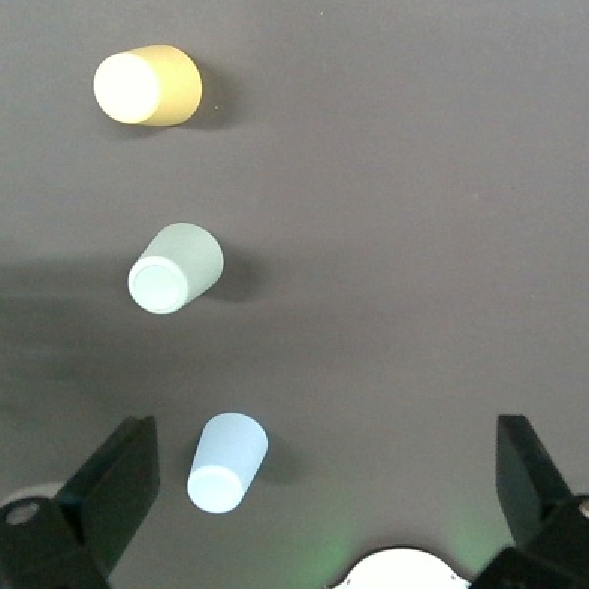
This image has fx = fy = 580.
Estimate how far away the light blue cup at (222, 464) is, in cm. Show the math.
True size ≈ 10.4 cm
Opposite edges: (201, 508), (247, 416)
Size in the image = √((247 - 201)² + (508 - 416)²) = 103 px
Depth = focal length · true size / size in the image = 580 · 10.4 / 103 = 58.6 cm
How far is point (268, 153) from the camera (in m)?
0.568
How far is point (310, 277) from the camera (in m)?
0.601
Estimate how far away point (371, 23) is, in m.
0.531
